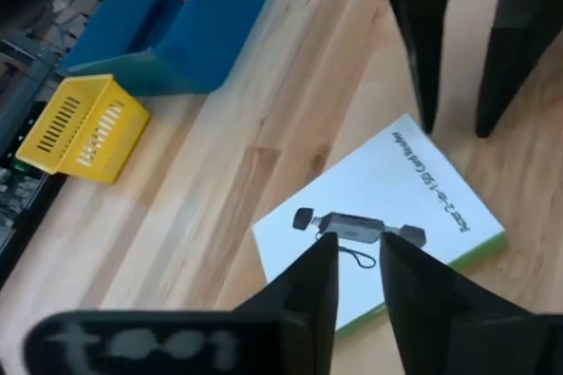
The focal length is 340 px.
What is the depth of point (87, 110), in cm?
44.9
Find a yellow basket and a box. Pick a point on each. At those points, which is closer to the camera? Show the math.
Yellow basket: at (78, 144), depth ≈ 33.8 cm
Box: at (395, 189), depth ≈ 18.1 cm
Comparison: 18.1 < 33.8
Answer: box
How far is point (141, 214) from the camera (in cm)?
31.9
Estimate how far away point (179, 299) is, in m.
0.247
